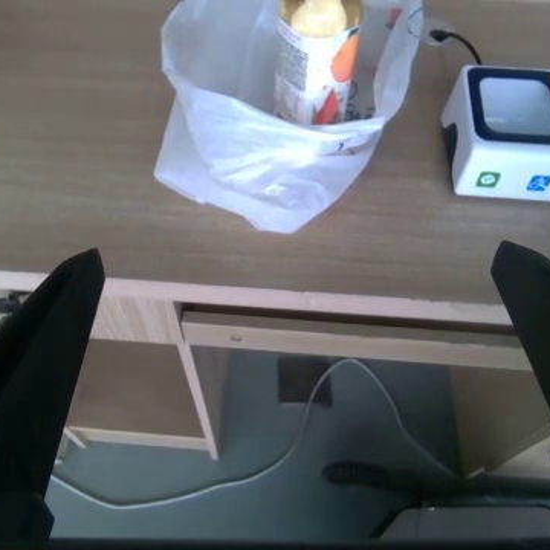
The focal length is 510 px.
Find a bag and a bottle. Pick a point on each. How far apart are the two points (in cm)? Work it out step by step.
Bag: at (271, 168), depth: about 37.6 cm
Bottle: at (318, 22), depth: about 38.0 cm
Offset across the image: about 11.8 cm
Depth offset = 38.0 - 37.6 = 0.4 cm
Straight-line distance = sqrt(offset across the image^2 + depth offset^2) = sqrt(11.8^2 + 0.4^2) = 11.8 cm
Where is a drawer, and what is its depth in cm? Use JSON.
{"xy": [135, 320], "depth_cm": 49.2}
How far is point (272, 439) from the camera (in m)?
1.014
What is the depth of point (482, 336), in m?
0.471
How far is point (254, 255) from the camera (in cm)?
41.6
